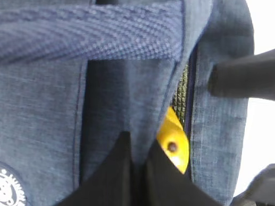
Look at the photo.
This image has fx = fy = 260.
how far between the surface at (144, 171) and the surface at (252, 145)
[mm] ~404 millimetres
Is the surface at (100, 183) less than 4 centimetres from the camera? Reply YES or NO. NO
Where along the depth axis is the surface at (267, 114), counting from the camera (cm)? ~45.0 centimetres
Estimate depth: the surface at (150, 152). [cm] ~9.9 centimetres
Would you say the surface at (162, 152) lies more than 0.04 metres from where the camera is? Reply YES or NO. YES
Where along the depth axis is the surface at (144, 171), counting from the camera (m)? ~0.093 metres
